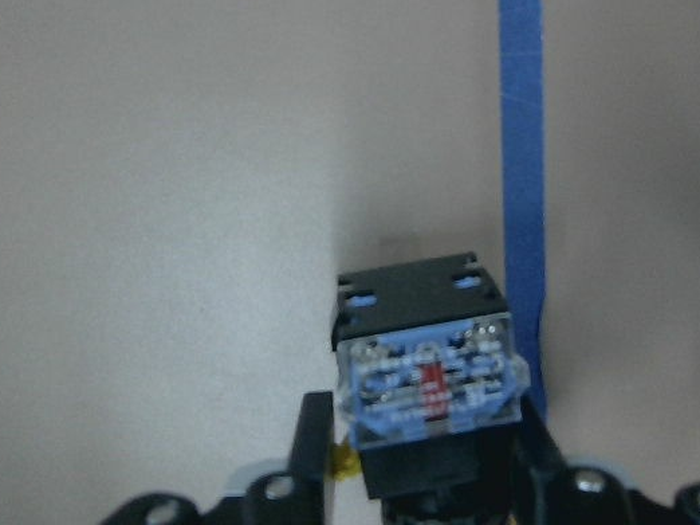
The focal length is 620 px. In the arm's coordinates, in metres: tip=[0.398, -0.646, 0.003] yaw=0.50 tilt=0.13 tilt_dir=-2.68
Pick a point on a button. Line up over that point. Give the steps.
Button: at (431, 384)
Where the gripper would land: (415, 429)
Error right in the image ≈ 0.006 m
Error up in the image ≈ 0.028 m
Image right, in the arm's axes = (cos(yaw), sin(yaw)) = (cos(0.50), sin(0.50)) = (0.878, 0.479)
Image up, in the arm's axes = (-sin(yaw), cos(yaw)) = (-0.479, 0.878)
Move = error right * image right + error up * image up = 0.006 * (0.878, 0.479) + 0.028 * (-0.479, 0.878) = (-0.008, 0.027) m
Goal = tip + move = (0.398, -0.646) + (-0.008, 0.027) = (0.390, -0.619) m
Distance to move = sqrt((-0.008)^2 + 0.027^2) = 0.028 m
Already lined up (within 0.02 m)? 0.028 >= 0.02, so no
